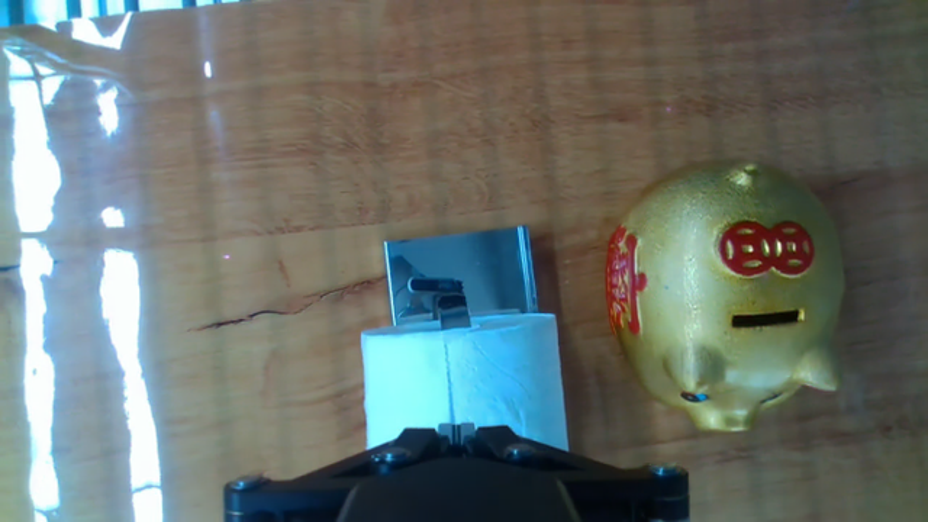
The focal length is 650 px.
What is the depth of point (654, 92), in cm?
46.4
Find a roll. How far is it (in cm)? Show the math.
Location: (474, 374)
Edges: (365, 391), (561, 380)
Apparent size = √((561 − 365)² + (391 − 380)²) = 196 px
Actual size ≈ 11.1 cm
Distance from the camera = focal length × actual size / apparent size = 650 × 11.1 / 196 = 36.8 cm
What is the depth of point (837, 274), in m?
0.354
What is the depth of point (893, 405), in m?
0.458
